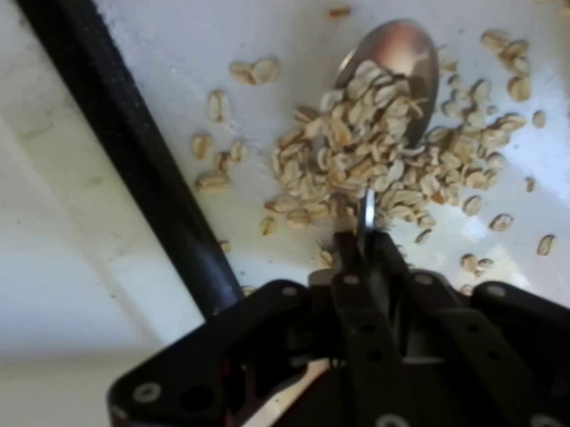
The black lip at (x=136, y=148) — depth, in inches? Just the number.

5.6

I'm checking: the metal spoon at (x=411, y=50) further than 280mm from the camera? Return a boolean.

False

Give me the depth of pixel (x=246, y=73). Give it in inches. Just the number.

5.4

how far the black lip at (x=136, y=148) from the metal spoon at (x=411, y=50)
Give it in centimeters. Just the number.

9.3

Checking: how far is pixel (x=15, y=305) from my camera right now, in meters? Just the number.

0.173

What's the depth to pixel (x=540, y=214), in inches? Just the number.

6.8

